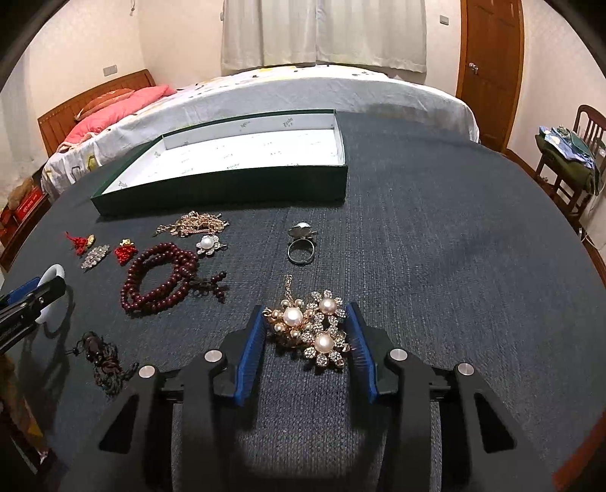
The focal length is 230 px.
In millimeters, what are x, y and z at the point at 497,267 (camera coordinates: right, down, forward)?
(158, 11, 144)

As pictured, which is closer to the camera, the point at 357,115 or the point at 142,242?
the point at 142,242

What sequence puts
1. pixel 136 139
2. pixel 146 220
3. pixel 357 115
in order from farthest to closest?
pixel 136 139, pixel 357 115, pixel 146 220

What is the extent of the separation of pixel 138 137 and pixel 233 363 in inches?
33.81

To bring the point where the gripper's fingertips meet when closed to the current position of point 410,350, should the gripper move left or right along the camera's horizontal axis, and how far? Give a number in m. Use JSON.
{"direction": "right", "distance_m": 0.057}

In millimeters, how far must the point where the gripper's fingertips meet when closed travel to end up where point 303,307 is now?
8

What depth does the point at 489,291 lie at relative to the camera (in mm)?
131

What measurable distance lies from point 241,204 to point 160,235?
87 millimetres

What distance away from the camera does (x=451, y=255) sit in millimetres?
156

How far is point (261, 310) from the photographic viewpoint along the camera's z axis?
0.119m

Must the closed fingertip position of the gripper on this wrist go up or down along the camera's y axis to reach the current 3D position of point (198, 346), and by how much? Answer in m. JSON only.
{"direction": "down", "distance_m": 0.019}

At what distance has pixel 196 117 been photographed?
537mm

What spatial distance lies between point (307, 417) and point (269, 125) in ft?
1.270

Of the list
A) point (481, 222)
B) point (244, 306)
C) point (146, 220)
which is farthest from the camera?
point (146, 220)

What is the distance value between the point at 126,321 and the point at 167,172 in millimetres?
245

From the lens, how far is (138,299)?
130 mm

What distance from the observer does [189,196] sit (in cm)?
20.6

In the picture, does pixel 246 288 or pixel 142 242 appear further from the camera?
pixel 142 242

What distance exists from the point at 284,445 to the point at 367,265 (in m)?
0.123

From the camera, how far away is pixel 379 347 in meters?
0.084

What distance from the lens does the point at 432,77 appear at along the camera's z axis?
4.415ft

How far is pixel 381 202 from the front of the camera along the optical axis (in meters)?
0.202

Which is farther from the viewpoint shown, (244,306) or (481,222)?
(481,222)

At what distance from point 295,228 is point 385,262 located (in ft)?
0.221

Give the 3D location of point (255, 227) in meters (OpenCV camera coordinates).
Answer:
(-0.042, -0.022, 0.188)

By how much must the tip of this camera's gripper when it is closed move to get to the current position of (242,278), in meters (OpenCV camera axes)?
(-0.044, -0.020, 0.025)

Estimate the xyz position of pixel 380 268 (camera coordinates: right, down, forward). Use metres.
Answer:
(0.051, 0.010, 0.153)
